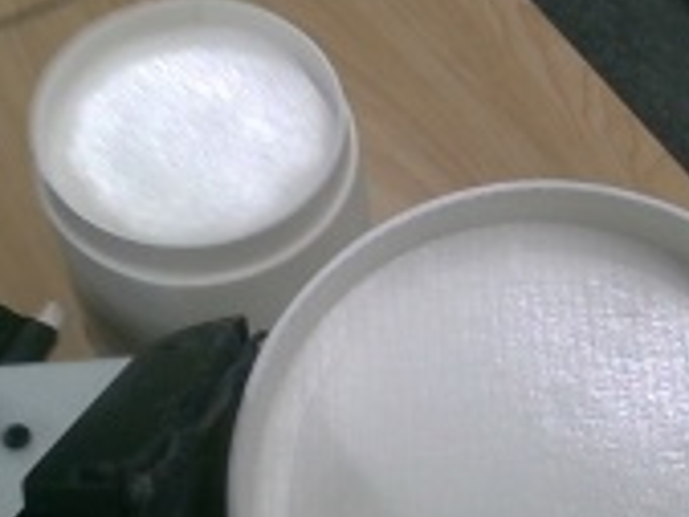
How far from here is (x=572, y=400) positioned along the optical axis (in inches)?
3.19

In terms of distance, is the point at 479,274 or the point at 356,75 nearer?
the point at 479,274

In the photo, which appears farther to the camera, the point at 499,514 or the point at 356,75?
the point at 356,75

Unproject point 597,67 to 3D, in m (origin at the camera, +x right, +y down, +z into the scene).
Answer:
(0.384, -0.289, 1.322)

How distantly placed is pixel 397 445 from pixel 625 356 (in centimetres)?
2.4

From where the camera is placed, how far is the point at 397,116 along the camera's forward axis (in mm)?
477

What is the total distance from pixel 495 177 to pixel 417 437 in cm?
38.8

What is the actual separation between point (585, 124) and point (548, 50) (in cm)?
5.2

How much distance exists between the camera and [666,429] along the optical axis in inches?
3.12

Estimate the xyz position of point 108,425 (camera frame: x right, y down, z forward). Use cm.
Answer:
(-1.9, 1.4, 7.7)

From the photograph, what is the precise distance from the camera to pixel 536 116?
47.6 cm

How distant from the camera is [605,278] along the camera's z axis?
8.5cm

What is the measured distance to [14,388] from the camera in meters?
0.152

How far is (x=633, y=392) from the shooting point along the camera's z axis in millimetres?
81

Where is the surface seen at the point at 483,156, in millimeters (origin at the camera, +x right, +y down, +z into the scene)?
(74, -53, 464)

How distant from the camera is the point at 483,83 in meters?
0.487

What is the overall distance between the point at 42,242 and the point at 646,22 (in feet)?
3.805

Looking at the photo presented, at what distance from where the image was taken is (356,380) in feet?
0.275

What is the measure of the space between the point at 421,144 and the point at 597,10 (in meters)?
1.024
